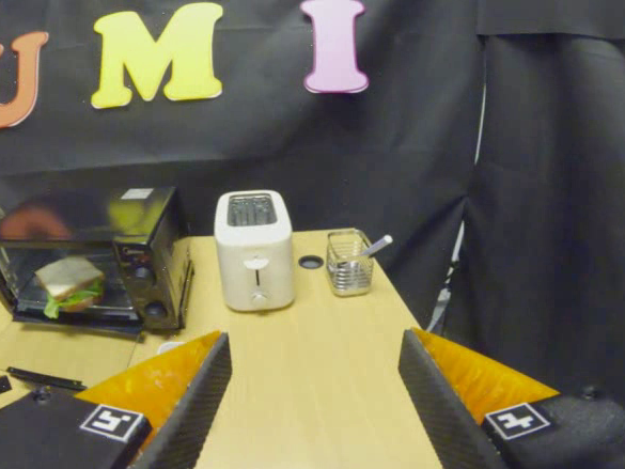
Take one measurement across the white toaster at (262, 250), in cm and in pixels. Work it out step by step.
Actual size: about 11.7 cm
Opposite edges: (217, 252), (290, 249)
Size in pixels = sqrt((290 - 217)^2 + (252 - 249)^2) = 73 px
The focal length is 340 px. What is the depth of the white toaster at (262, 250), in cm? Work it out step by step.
Distance from the camera = focal length * actual size / size in pixels = 340 * 11.7 / 73 = 54.5 cm
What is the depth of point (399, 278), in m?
1.03
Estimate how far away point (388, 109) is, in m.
0.85
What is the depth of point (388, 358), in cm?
45.6
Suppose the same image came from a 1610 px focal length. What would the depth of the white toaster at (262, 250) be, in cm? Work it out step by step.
Distance from the camera = focal length * actual size / size in pixels = 1610 * 11.7 / 73 = 258.0 cm
